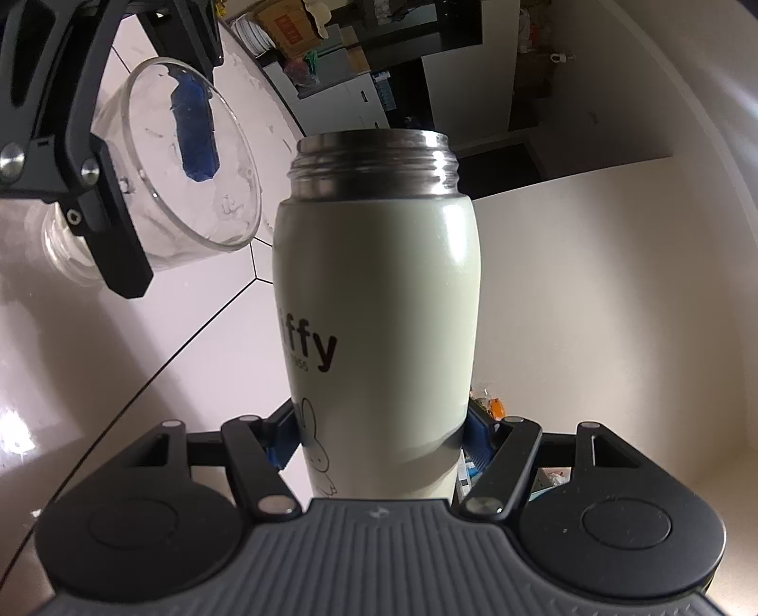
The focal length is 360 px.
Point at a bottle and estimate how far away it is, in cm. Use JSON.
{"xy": [379, 303], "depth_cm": 7.7}
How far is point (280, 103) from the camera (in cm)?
47.2
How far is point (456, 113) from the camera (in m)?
2.454
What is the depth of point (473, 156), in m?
2.957
